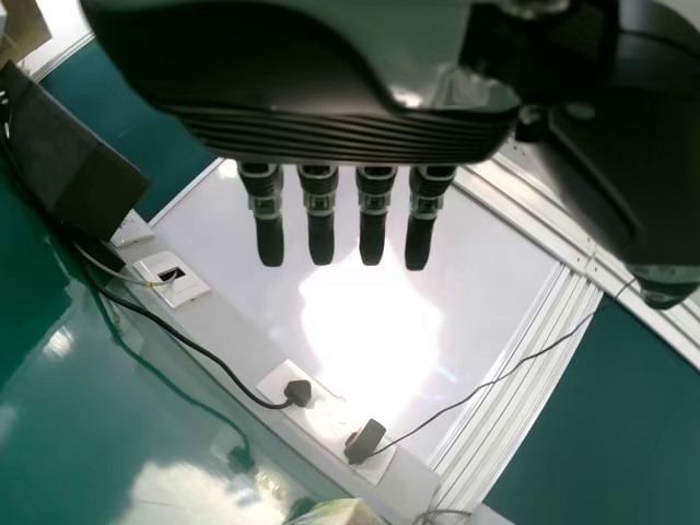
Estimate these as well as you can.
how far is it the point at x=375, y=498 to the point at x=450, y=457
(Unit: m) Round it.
Around 0.15 m.
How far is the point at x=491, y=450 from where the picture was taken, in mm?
Close to 550 mm.
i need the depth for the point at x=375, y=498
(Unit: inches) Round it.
I'd say 18 in.
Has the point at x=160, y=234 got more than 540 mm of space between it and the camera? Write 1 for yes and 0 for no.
1
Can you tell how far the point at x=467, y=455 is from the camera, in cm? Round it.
It's about 55 cm away.
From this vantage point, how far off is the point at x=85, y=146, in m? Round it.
It's roughly 0.41 m from the lens.
